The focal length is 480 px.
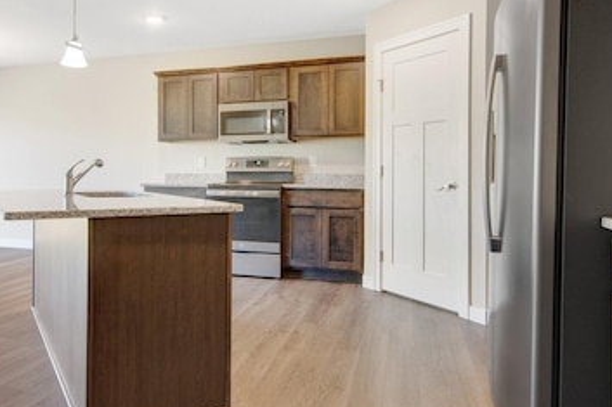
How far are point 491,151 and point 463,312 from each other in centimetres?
170

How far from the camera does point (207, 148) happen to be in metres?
5.26

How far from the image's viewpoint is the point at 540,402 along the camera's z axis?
174 cm

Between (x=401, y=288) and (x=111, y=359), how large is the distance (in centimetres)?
273

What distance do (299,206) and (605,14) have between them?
10.7 feet

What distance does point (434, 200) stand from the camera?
12.2 feet

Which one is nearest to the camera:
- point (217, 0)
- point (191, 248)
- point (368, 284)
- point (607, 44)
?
point (607, 44)

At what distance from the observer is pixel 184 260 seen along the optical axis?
1.91 meters

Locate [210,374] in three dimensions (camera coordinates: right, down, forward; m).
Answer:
(-0.42, 0.71, 2.05)

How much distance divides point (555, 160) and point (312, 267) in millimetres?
3158

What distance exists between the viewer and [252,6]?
385 centimetres

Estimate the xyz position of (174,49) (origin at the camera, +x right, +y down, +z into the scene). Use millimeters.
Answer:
(-1525, -1774, 5174)

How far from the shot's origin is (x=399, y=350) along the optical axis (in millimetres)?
2948

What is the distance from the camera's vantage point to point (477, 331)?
334 cm

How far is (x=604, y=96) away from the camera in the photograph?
5.18 feet

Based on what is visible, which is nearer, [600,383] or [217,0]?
[600,383]

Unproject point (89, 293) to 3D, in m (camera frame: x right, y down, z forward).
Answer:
(-0.80, 0.33, 1.68)

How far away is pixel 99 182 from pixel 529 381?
499 cm

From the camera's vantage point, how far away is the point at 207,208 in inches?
74.5

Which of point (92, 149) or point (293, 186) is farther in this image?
point (92, 149)

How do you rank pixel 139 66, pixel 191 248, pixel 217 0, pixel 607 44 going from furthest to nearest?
pixel 139 66, pixel 217 0, pixel 191 248, pixel 607 44

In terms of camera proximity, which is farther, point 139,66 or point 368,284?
point 139,66

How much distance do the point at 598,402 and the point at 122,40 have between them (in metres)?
4.72
